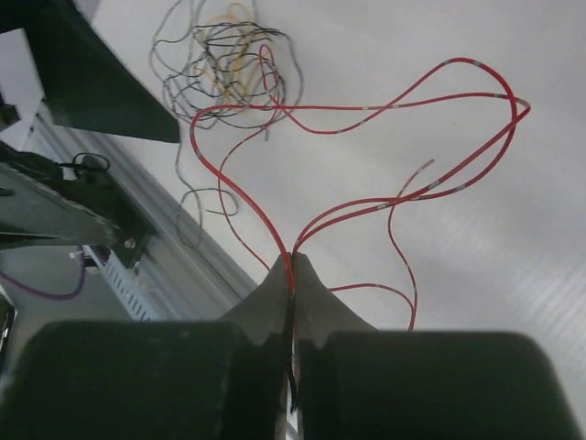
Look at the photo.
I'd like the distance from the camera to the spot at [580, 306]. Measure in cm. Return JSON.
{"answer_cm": 23.8}
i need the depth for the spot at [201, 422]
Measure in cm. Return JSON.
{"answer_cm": 2.8}
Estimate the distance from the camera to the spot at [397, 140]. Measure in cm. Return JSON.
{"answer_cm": 30.9}
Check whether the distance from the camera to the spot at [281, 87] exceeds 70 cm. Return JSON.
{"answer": false}
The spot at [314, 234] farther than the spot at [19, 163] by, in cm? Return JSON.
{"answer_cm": 22.3}
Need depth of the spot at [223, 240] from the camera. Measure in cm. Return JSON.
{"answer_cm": 40.1}
